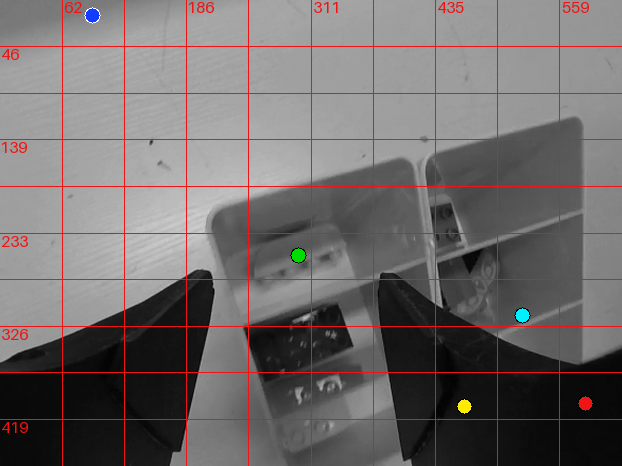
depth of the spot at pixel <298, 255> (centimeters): 27.5
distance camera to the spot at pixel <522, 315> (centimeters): 25.2
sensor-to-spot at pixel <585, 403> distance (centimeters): 4.3
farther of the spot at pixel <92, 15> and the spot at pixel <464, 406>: spot at pixel <92, 15>
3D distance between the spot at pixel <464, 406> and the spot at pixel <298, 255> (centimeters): 21.1
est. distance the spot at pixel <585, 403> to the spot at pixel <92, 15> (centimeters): 37.4
